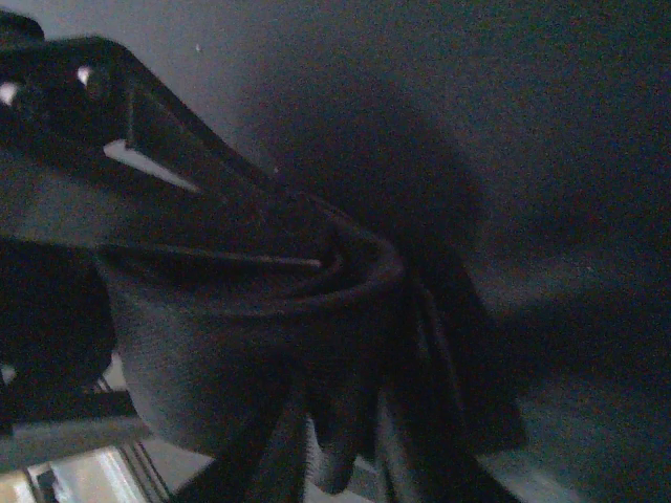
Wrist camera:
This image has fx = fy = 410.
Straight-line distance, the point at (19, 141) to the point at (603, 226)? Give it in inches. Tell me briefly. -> The 3D distance between the point at (19, 141) and the point at (603, 226) comes to 3.7 inches.
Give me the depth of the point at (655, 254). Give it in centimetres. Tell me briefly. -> The point at (655, 254) sits 6.3 centimetres from the camera.
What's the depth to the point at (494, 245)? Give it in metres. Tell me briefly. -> The depth of the point at (494, 245) is 0.079 metres.
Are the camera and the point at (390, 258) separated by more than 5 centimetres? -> yes
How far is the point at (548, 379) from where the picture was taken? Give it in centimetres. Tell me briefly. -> The distance between the lens and the point at (548, 379) is 7.8 centimetres.
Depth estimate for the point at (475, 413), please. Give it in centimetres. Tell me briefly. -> From the viewpoint of this photo, the point at (475, 413) is 9.2 centimetres away.
